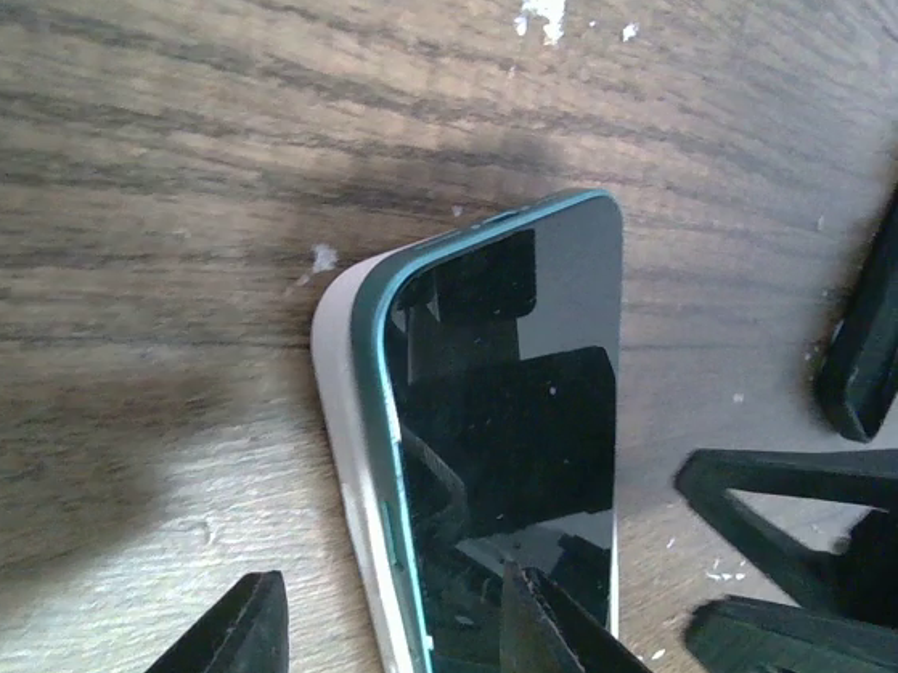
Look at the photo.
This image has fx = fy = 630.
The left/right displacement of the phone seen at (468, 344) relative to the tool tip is 1.3 centimetres right.
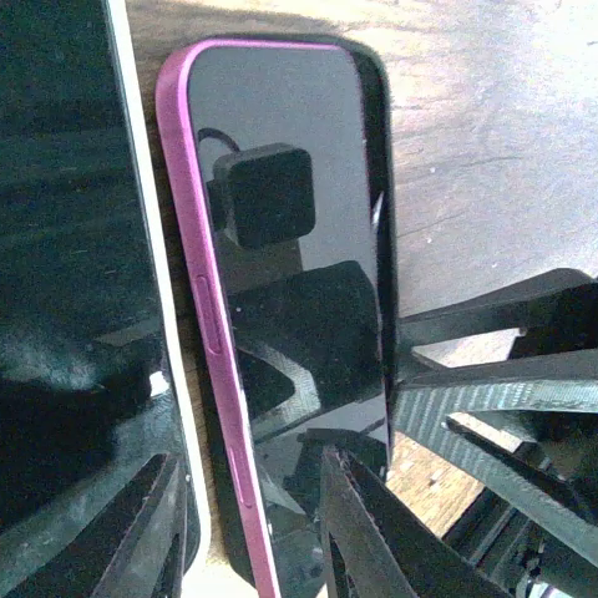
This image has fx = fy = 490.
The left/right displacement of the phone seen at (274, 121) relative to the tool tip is 0.5 centimetres right.
